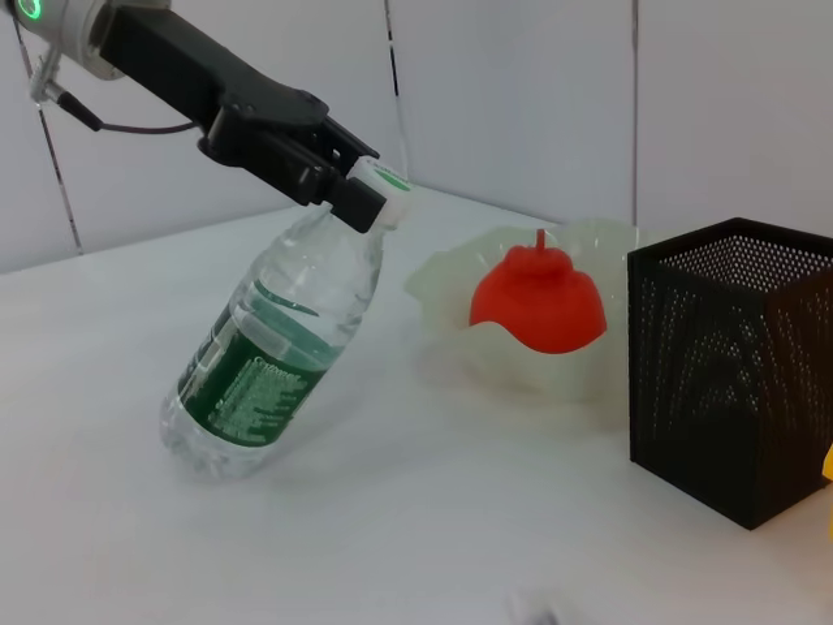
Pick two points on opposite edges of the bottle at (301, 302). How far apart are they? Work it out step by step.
True size ~ 19.2 cm
Edges: (191, 468), (390, 170)
Size in the image = sqrt((390 - 191)**2 + (468 - 170)**2) = 358 px
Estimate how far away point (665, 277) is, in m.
0.338
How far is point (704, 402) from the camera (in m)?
0.341
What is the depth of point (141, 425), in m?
0.483
